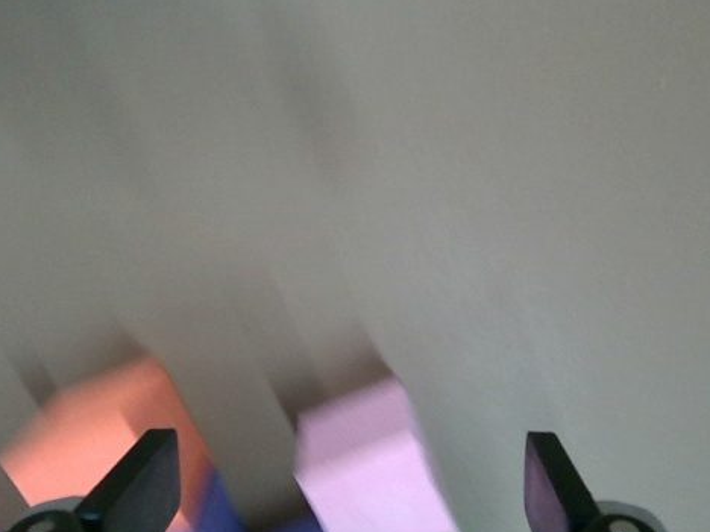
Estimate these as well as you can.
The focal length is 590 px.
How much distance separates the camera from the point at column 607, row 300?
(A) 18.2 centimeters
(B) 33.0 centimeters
(B)
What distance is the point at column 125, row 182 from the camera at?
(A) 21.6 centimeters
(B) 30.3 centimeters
(B)
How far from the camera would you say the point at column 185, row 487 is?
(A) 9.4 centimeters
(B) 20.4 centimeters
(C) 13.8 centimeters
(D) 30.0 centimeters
(D)
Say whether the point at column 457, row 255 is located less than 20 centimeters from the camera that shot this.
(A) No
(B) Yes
(A)
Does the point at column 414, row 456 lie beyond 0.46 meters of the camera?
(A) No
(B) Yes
(A)
